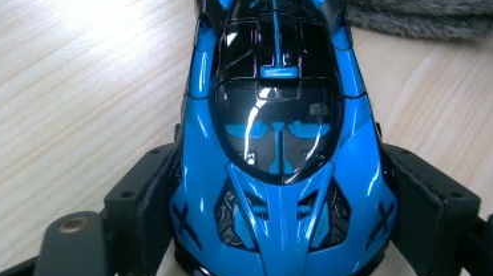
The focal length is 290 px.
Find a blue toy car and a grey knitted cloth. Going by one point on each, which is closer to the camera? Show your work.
Blue toy car: at (283, 202), depth ≈ 7.2 cm
Grey knitted cloth: at (447, 12), depth ≈ 14.1 cm
Depths: 7.2 < 14.1
Answer: blue toy car
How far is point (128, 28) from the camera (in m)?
0.15
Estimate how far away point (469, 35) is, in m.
0.14
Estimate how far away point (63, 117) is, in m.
0.12
